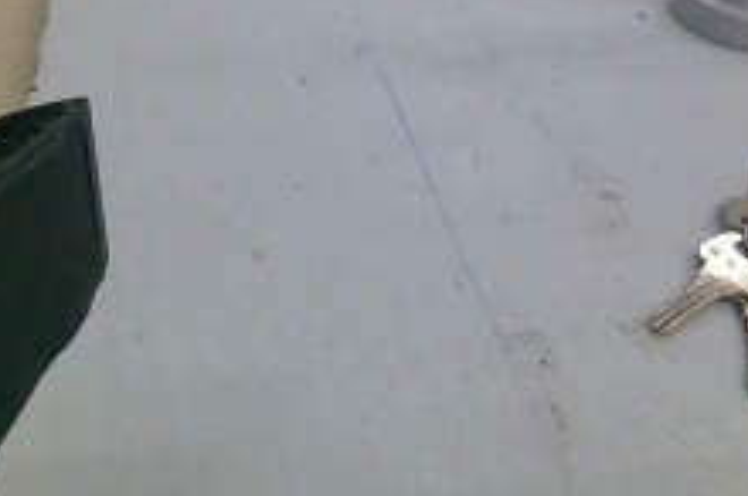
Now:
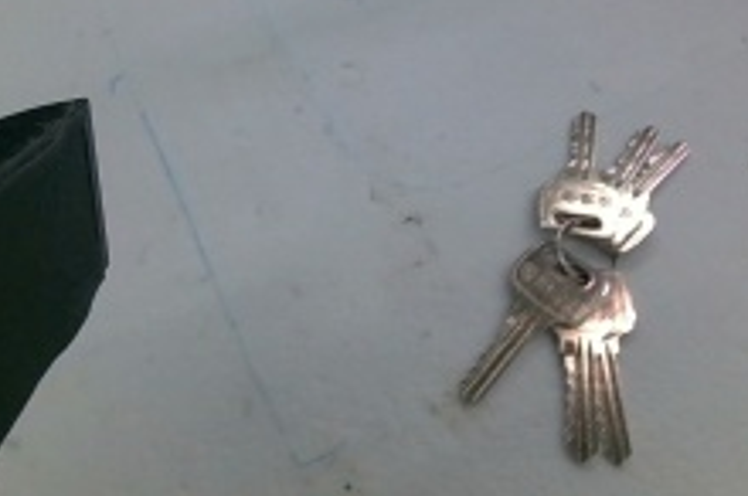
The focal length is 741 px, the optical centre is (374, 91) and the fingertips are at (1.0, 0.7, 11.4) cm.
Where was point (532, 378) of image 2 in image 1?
[716, 330]
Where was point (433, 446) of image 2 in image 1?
[623, 355]
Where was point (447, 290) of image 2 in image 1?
[638, 250]
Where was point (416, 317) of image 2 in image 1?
[610, 262]
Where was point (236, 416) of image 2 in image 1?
[448, 287]
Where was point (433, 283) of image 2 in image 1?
[626, 242]
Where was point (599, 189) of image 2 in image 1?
out of view
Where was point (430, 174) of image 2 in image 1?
[625, 170]
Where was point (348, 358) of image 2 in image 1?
[548, 273]
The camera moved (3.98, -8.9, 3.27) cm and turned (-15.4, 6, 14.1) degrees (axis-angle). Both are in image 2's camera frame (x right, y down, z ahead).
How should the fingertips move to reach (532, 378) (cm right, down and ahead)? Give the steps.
In image 1: (716, 330)
Lens distortion: small
Corrected for the turn = (716, 330) rotated by (15.4, -6, -14.1) degrees = (637, 46)
Parallax in y = 46 - 378 = -332 px
Pixels from centre = 46 - 91 = -45 px
Depth = (focal length × move down - pixels from centre × move ahead) / parallax = (741 × (-8.9) - (-45) × 3.27) / (-332) = (-6594.9 - (-147.15)) / (-332) = -6447.75 / (-332) = 19.4 cm
Right of the camera = (x - centre x) × depth / focal length = (532 - 374) × 19.4 / 741 = 4.1 cm
Down from the camera = (y - centre y) × depth / focal length = (378 - 91) × 19.4 / 741 = 7.5 cm
From the fingertips = (right, down, depth) - fingertips = (4.1, 7.5, 19.4) - (1.0, 0.7, 11.4) = (3.1, 6.8, 8.0) cm
Between the fingers? no
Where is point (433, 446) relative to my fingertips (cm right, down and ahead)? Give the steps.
In image 1: (623, 355)
Lens distortion: small
Corrected for the turn = (623, 355) rotated by (15.4, -6, -14.1) degrees = (559, 90)
Parallax in y = 90 - 446 = -356 px
Pixels from centre = 90 - 91 = -1 px
Depth = (focal length × move down - pixels from centre × move ahead) / parallax = (741 × (-8.9) - (-1) × 3.27) / (-356) = (-6594.9 - (-3.27)) / (-356) = -6591.63 / (-356) = 18.5 cm
Right of the camera = (x - centre x) × depth / focal length = (433 - 374) × 18.5 / 741 = 1.5 cm
Down from the camera = (y - centre y) × depth / focal length = (446 - 91) × 18.5 / 741 = 8.9 cm
From the fingertips = (right, down, depth) - fingertips = (1.5, 8.9, 18.5) - (1.0, 0.7, 11.4) = (0.5, 8.2, 7.1) cm
Between the fingers? no
